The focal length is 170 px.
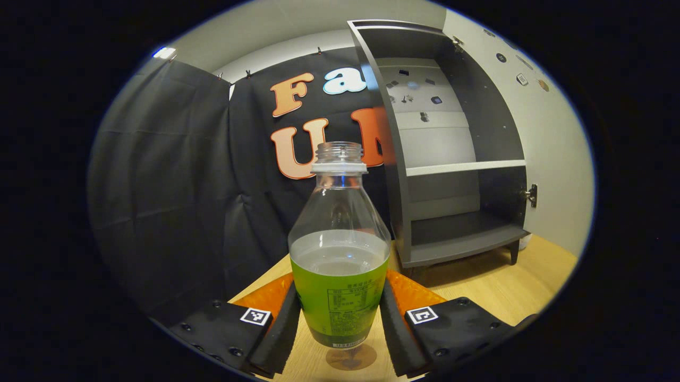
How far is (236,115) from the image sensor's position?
32.99 inches

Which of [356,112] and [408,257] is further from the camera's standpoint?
[356,112]

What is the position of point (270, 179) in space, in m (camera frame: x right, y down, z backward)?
(-0.383, -0.081, -0.884)

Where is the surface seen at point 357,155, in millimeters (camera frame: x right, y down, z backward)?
(11, -26, -102)

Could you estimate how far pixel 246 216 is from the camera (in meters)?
0.844

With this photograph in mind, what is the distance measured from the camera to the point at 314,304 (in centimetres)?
8.5

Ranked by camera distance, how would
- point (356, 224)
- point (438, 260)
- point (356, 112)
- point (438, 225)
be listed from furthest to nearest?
point (356, 112), point (438, 225), point (438, 260), point (356, 224)

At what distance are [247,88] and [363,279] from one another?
1365 mm

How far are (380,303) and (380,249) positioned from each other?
59 mm

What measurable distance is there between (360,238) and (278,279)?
80 mm

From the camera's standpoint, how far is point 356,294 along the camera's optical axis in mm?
81

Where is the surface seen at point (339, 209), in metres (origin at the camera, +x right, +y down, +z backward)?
(0.000, 0.011, -0.093)

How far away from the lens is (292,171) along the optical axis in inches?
32.64

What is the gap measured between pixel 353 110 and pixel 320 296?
84.7cm

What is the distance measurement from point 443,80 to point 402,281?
2.837 ft

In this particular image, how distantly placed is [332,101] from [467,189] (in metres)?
0.775

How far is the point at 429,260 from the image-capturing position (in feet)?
0.923

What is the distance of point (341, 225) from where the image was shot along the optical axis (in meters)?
0.090

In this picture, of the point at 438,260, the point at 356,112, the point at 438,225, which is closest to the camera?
the point at 438,260

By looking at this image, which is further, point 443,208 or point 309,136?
point 309,136

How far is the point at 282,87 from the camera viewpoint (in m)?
0.821

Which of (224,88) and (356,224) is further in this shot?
(224,88)

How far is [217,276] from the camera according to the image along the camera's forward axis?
1.877ft
